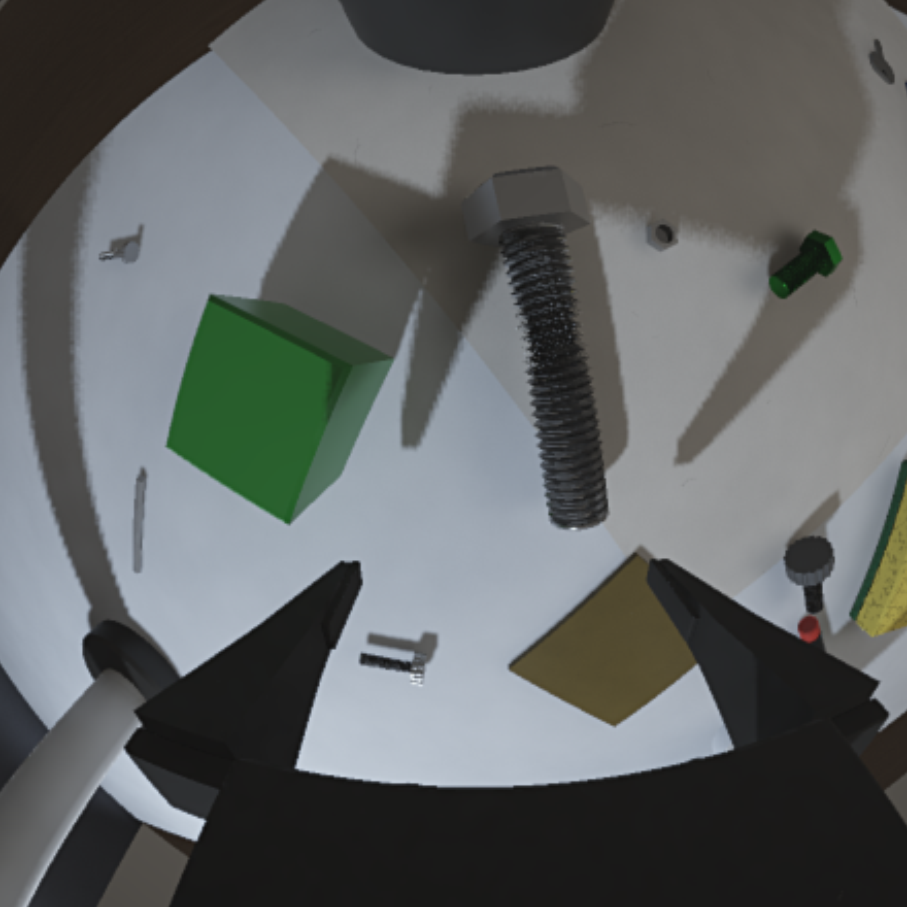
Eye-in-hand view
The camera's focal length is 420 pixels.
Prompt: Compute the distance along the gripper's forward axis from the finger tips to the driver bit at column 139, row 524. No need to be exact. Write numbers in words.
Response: Three centimetres.

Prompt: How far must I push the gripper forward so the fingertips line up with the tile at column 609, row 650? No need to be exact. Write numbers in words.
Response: Three centimetres.

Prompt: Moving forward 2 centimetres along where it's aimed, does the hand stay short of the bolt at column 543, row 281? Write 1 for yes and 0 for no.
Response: 0

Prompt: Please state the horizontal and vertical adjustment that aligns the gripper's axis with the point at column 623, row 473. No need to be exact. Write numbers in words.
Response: Right: four centimetres and up: two centimetres.

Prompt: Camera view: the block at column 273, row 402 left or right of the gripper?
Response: Left.

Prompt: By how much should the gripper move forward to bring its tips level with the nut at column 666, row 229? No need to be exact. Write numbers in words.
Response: Three centimetres.

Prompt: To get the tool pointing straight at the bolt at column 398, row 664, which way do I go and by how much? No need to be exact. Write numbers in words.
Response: Left: four centimetres and down: six centimetres.

